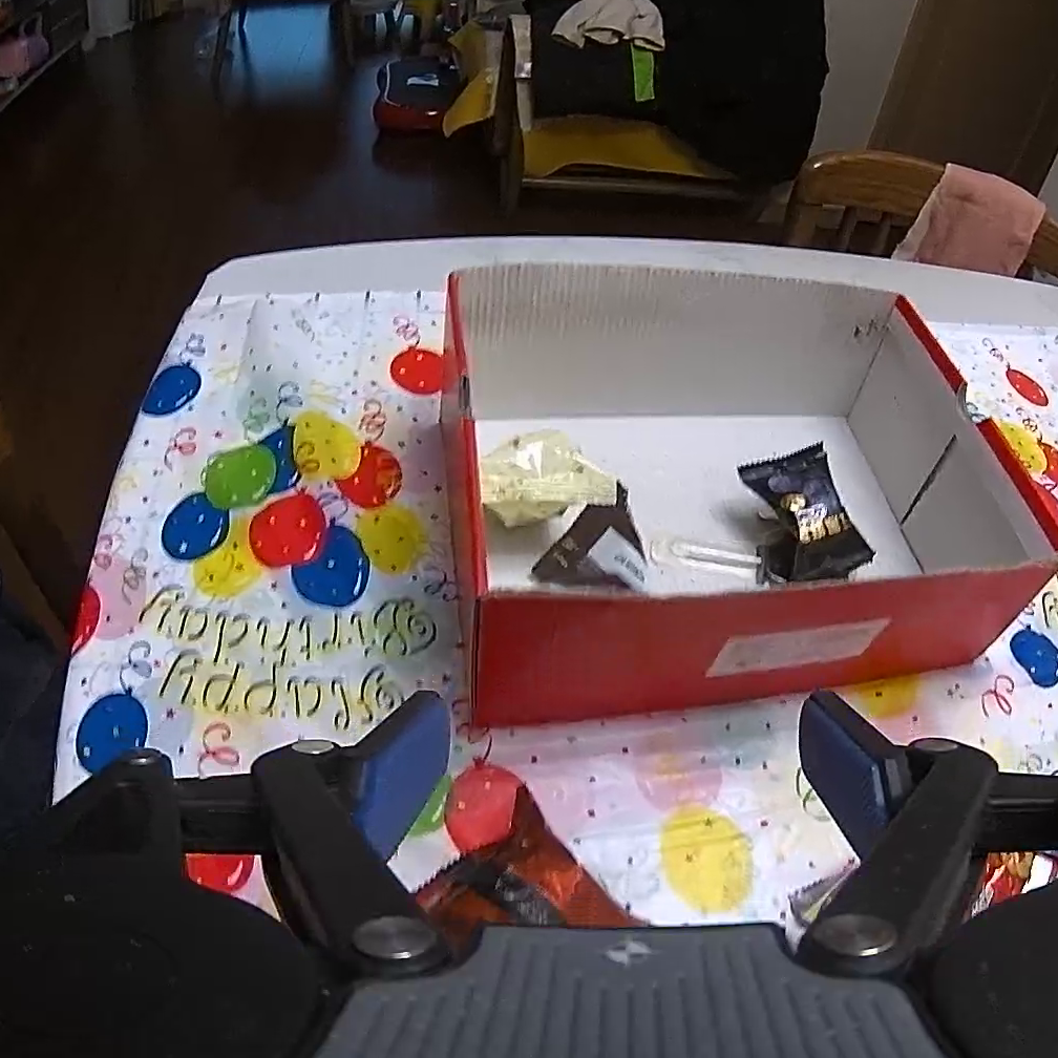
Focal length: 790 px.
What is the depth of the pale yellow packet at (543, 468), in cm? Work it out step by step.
True span ≈ 4.3 cm
Edges: (535, 433), (556, 520)
Apparent span = √((556 − 535)² + (520 − 433)²) = 89 px
Depth = focal length × true span / apparent span = 790 × 4.3 / 89 = 38.2 cm
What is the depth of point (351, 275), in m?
0.55
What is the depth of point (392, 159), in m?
2.20
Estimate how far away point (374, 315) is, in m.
0.52
